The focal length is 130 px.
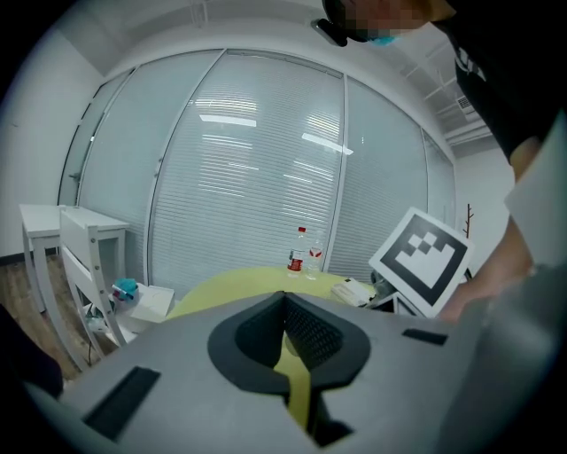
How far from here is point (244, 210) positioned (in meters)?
0.72

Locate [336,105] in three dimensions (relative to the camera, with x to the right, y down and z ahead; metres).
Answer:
(0.401, -0.911, 0.770)

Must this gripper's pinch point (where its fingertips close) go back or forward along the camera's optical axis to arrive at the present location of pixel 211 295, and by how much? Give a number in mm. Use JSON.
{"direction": "forward", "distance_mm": 212}

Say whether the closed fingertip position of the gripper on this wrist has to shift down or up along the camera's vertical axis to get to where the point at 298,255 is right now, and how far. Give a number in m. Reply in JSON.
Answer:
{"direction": "down", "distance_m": 0.078}

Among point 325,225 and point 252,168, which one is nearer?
point 252,168

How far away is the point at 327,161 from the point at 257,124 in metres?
0.49

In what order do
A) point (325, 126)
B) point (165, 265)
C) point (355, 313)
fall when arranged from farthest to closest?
point (325, 126), point (165, 265), point (355, 313)

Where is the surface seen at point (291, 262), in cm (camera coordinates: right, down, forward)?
(3.8, 16.0, 58.0)

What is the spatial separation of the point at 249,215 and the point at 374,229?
0.84m

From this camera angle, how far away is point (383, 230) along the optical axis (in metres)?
0.85

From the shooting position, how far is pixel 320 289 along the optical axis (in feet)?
1.64

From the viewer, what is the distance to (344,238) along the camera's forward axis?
2.630 ft

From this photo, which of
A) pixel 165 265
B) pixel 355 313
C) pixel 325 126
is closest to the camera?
pixel 355 313

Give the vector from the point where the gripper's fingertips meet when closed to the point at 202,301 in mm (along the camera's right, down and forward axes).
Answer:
(-215, 142, 175)

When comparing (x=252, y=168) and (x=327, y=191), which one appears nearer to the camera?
(x=252, y=168)

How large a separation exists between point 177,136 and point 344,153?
3.554ft

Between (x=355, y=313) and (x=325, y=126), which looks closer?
(x=355, y=313)

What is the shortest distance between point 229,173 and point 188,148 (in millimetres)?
321

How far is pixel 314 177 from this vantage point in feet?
2.52

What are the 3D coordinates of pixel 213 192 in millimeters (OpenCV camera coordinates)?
(-388, -186, 688)

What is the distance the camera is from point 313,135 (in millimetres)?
753

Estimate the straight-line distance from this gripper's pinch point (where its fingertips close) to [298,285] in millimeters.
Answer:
439

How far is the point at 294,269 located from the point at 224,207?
493mm

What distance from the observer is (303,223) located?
2.536ft

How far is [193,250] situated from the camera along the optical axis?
2.258 ft

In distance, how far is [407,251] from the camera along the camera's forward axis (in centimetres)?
7.8

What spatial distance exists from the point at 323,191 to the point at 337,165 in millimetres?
207
